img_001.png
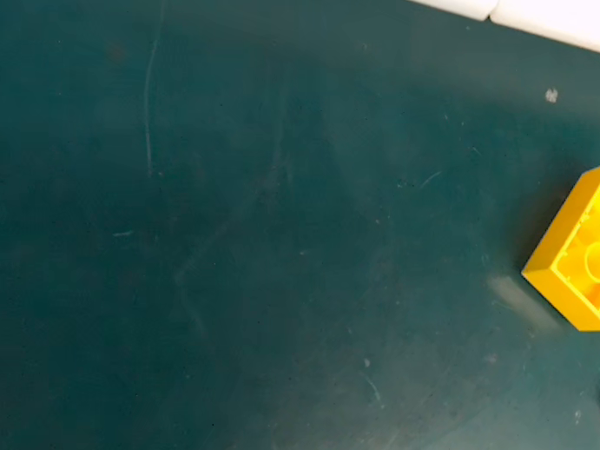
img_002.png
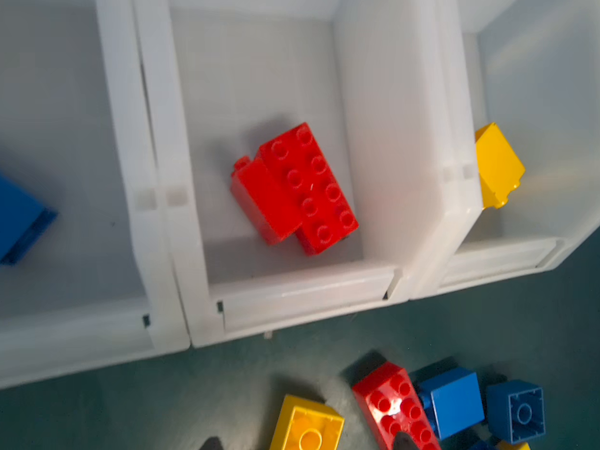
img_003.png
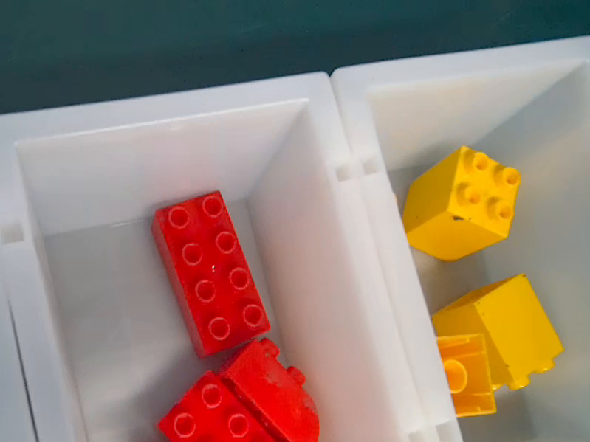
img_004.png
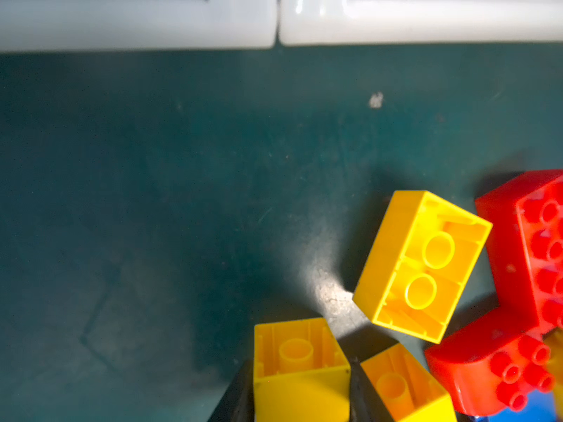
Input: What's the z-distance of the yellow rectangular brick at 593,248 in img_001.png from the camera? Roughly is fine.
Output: 18 centimetres.
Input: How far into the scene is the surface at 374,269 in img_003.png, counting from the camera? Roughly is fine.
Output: 18 centimetres.
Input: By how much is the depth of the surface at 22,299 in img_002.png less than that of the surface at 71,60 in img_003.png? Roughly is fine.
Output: 8 centimetres.
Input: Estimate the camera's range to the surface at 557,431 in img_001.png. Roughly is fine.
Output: 19 centimetres.
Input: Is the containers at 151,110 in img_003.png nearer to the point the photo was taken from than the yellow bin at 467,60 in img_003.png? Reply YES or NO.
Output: YES.
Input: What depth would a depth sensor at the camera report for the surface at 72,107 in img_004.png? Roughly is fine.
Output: 9 centimetres.
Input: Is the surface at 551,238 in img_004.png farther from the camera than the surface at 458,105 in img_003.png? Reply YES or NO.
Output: NO.
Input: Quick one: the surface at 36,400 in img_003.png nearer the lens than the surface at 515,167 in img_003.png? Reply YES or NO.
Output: YES.
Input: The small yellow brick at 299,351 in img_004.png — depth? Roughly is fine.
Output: 8 centimetres.
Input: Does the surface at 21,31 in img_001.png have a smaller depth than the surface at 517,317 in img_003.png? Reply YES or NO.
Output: YES.
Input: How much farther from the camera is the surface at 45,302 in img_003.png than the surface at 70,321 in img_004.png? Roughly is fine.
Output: 4 centimetres.
